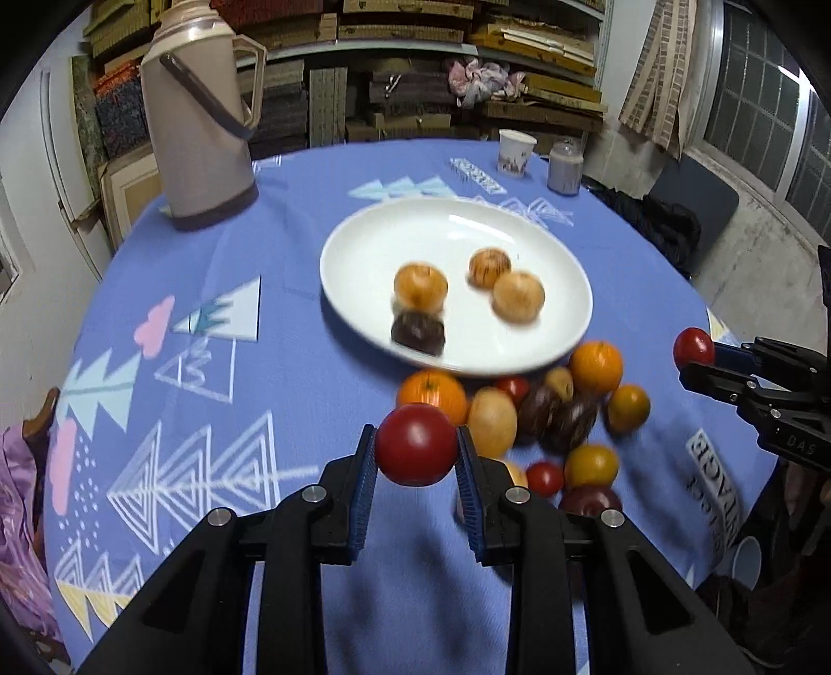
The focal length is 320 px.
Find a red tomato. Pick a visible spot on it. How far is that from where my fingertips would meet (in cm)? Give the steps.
Where the fingertips would meet: pixel (416, 436), depth ≈ 13.1 cm
Red tomato: pixel (416, 444), depth ≈ 10.3 cm
Ahead = object depth - fingertip depth = 10.3 - 13.1 = -2.8 cm
Right of the fingertips ≈ 0.0 cm
Down from the fingertips ≈ -0.5 cm
Straight-line distance = sqrt(ahead^2 + right^2 + down^2) = sqrt((-2.8)^2 + 0.0^2 + (-0.5)^2) = 2.8 cm
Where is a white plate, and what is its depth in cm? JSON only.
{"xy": [457, 229], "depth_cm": 35.8}
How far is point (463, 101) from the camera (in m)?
1.042
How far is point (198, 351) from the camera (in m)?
0.241
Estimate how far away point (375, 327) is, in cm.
24.9
